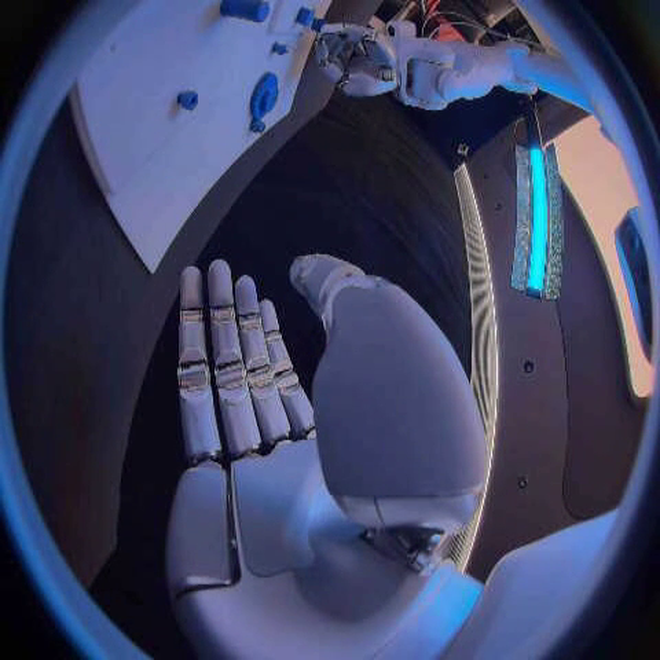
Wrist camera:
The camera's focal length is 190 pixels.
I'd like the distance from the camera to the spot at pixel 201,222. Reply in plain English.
It's 25.1 cm away.
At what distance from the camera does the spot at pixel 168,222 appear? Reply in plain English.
Approximately 15.9 cm.
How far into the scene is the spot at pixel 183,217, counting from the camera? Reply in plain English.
That's 18.8 cm.
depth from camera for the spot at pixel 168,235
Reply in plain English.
It's roughly 17.1 cm from the lens.
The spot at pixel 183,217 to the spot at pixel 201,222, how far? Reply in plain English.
My estimate is 6.9 cm.
